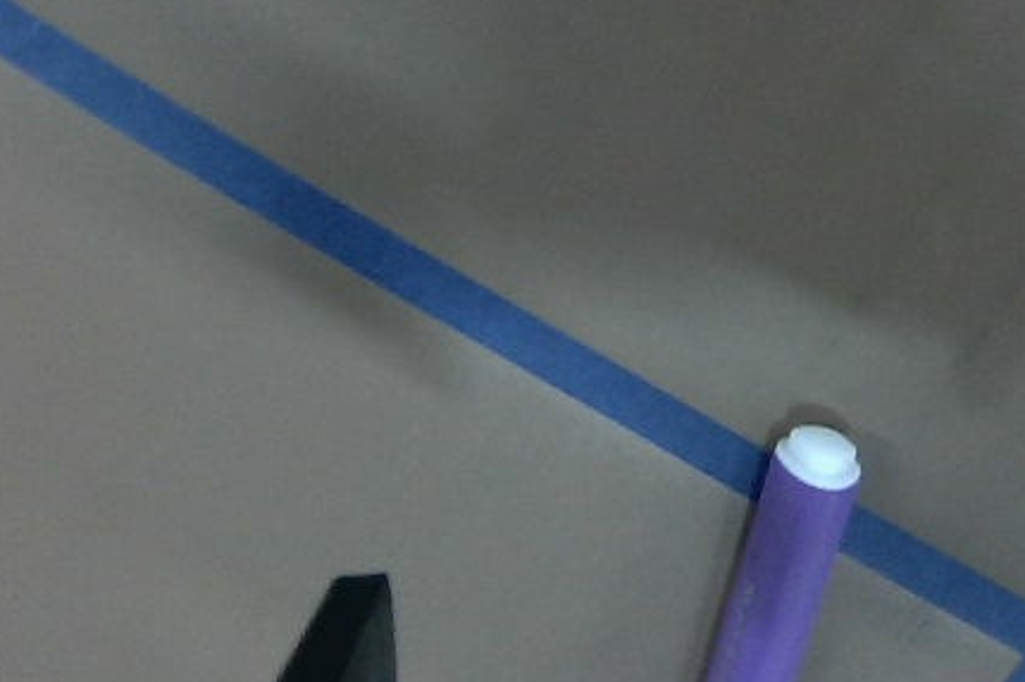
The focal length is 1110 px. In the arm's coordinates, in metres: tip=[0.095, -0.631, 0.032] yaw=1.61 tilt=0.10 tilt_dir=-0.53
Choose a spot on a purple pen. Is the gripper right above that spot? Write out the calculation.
Purple pen: at (809, 492)
Where the gripper would land: (719, 463)
Gap right in the image ≈ 0.015 m
Gap up in the image ≈ 0.000 m
Image right, in the arm's axes = (cos(yaw), sin(yaw)) = (cos(1.61), sin(1.61)) = (-0.039, 0.999)
Image up, in the arm's axes = (-sin(yaw), cos(yaw)) = (-0.999, -0.039)
Move = gap right * image right + gap up * image up = 0.015 * (-0.039, 0.999) + 0.000 * (-0.999, -0.039) = (-0.001, 0.015) m
Goal = tip + move = (0.095, -0.631) + (-0.001, 0.015) = (0.094, -0.616) m
Distance to move = sqrt((-0.001)^2 + 0.015^2) = 0.015 m
Lined up (within 0.02 m)? 0.015 < 0.02, so yes
